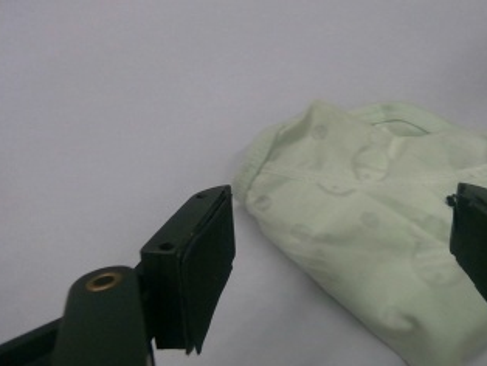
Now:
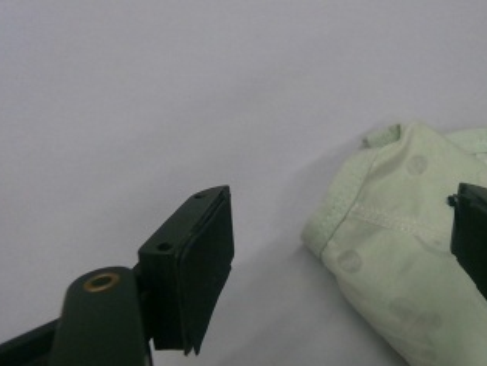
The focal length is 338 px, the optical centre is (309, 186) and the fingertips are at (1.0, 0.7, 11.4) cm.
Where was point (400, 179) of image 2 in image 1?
[306, 143]
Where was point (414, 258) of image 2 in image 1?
[315, 198]
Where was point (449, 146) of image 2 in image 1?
[344, 116]
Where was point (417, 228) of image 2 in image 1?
[319, 178]
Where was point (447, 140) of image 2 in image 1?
[344, 112]
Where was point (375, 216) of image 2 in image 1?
[283, 170]
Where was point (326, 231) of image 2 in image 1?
[245, 184]
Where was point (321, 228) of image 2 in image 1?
[241, 182]
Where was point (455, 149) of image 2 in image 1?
[350, 119]
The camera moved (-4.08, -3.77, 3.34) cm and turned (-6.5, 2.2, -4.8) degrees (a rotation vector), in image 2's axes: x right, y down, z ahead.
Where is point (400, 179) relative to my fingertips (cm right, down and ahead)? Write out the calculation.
In image 1: (306, 143)
Lens distortion: small
Corrected for the turn = (306, 143) rotated by (6.5, -2.2, 4.8) degrees = (298, 103)
Shift in x = 298 − 400 = -102 px
Pixels from centre = 298 − 309 = -11 px
Depth = (focal length × move right − pixels from centre × move ahead) ÷ shift = (338 × (-4.08) − (-11) × 3.34) ÷ (-102) = (-1379.04 − (-36.74)) ÷ (-102) = -1342.3 ÷ (-102) = 13.2 cm
Right of the camera = (x − centre x) × depth ÷ focal length = (400 − 309) × 13.2 ÷ 338 = 3.6 cm
Down from the camera = (y − centre y) × depth ÷ focal length = (179 − 186) × 13.2 ÷ 338 = -0.3 cm
From the fingertips = (right, down, depth) − fingertips = (3.6, -0.3, 13.2) − (1.0, 0.7, 11.4) = (2.6, -1.0, 1.8) cm
Between the fingers? no
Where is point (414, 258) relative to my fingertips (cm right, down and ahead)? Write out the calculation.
In image 1: (315, 198)
Lens distortion: small
Corrected for the turn = (315, 198) rotated by (6.5, -2.2, 4.8) degrees = (303, 160)
Shift in x = 303 − 414 = -111 px
Pixels from centre = 303 − 309 = -6 px
Depth = (focal length × move right − pixels from centre × move ahead) ÷ shift = (338 × (-4.08) − (-6) × 3.34) ÷ (-111) = (-1379.04 − (-20.04)) ÷ (-111) = -1359 ÷ (-111) = 12.2 cm
Right of the camera = (x − centre x) × depth ÷ focal length = (414 − 309) × 12.2 ÷ 338 = 3.8 cm
Down from the camera = (y − centre y) × depth ÷ focal length = (258 − 186) × 12.2 ÷ 338 = 2.6 cm
From the fingertips = (right, down, depth) − fingertips = (3.8, 2.6, 12.2) − (1.0, 0.7, 11.4) = (2.8, 1.9, 0.8) cm
Between the fingers? no
